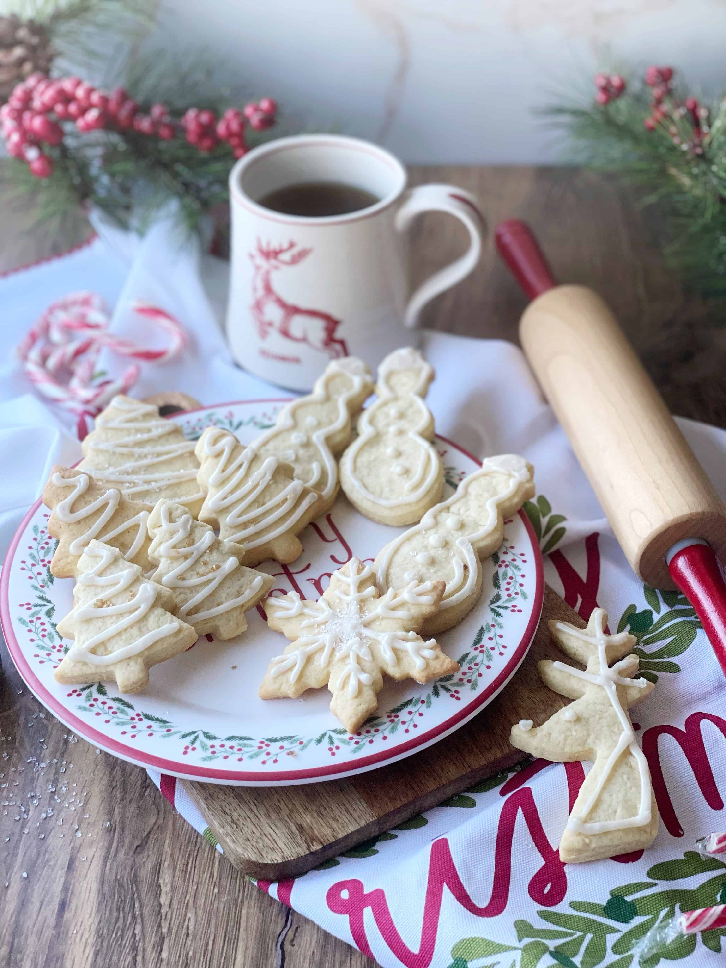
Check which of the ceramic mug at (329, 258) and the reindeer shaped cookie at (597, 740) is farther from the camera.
ceramic mug

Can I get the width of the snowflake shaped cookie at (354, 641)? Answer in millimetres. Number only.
67

